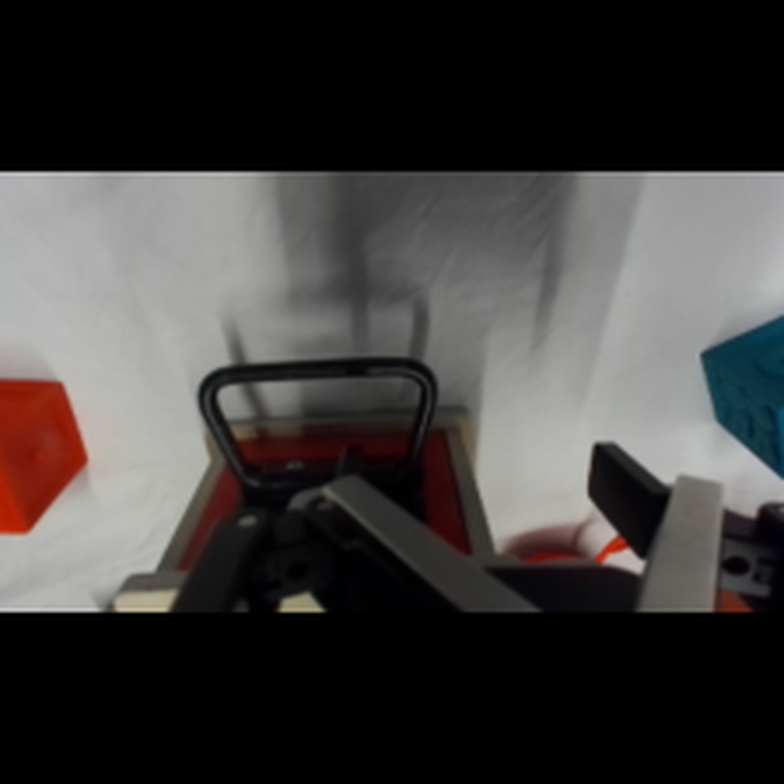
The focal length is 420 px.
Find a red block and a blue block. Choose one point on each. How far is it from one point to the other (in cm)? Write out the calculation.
Red block: at (43, 449), depth: about 22.1 cm
Blue block: at (743, 372), depth: about 21.9 cm
Difference in the image plane: about 36.6 cm
Depth difference = 22.1 - 21.9 = 0.2 cm
Distance = sqrt(difference in the image plane^2 + depth difference^2) = sqrt(36.6^2 + 0.2^2) = 36.6 cm
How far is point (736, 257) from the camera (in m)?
0.213
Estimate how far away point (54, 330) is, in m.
0.215
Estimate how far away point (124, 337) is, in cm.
21.8
